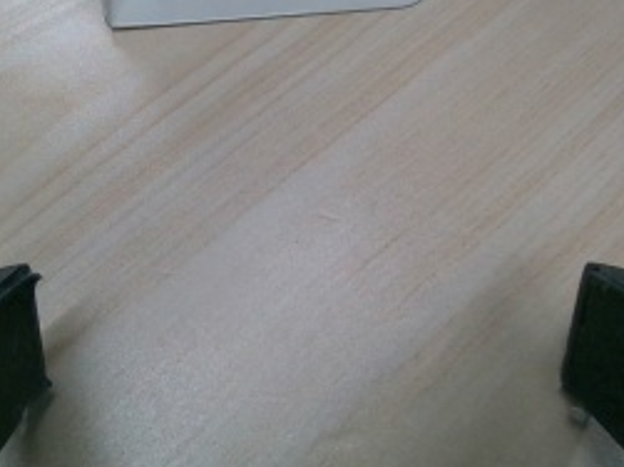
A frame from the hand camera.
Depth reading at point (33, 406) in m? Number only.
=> 0.089
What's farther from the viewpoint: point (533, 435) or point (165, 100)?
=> point (165, 100)
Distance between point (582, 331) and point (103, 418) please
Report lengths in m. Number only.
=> 0.079
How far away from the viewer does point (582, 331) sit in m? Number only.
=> 0.085
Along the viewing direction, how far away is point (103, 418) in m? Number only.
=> 0.090
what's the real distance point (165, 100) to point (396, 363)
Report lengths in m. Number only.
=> 0.078
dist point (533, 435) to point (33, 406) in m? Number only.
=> 0.088
